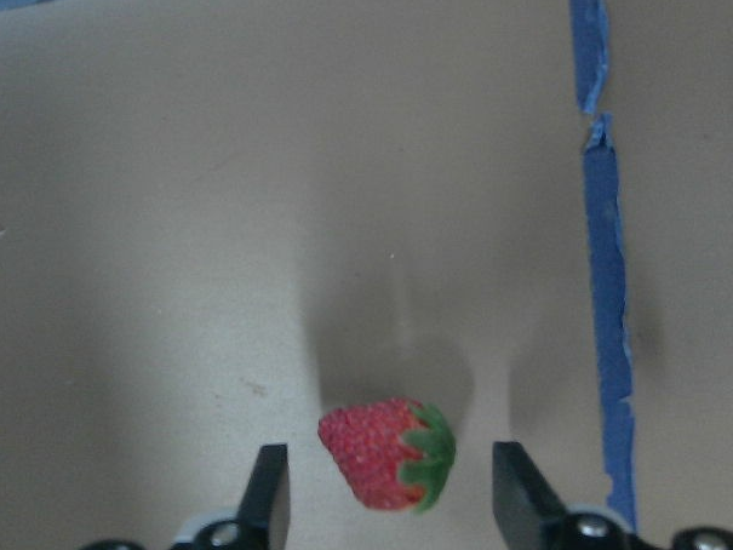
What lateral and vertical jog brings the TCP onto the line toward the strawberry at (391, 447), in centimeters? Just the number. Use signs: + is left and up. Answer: (0.0, 0.8)
